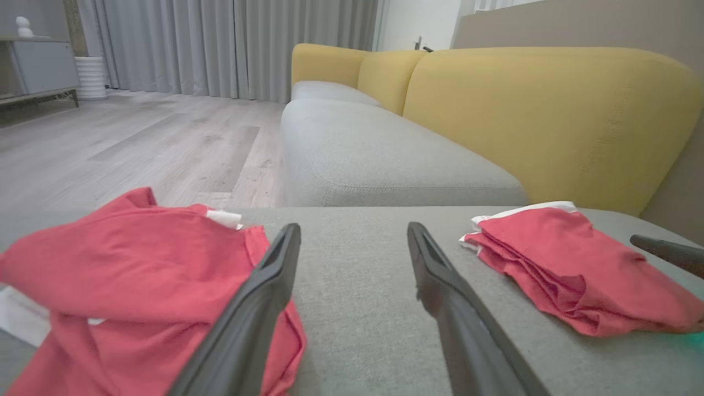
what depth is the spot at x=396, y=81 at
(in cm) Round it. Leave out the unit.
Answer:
162
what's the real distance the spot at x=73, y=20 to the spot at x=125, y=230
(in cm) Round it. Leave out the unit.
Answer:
331
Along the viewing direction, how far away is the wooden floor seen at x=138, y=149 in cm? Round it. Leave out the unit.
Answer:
143
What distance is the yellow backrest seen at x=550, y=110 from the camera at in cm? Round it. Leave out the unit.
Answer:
67
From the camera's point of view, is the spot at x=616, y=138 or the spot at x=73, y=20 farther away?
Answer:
spot at x=73, y=20
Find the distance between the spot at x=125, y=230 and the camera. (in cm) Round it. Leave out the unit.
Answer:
16
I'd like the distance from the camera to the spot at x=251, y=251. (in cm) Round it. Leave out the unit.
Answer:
21
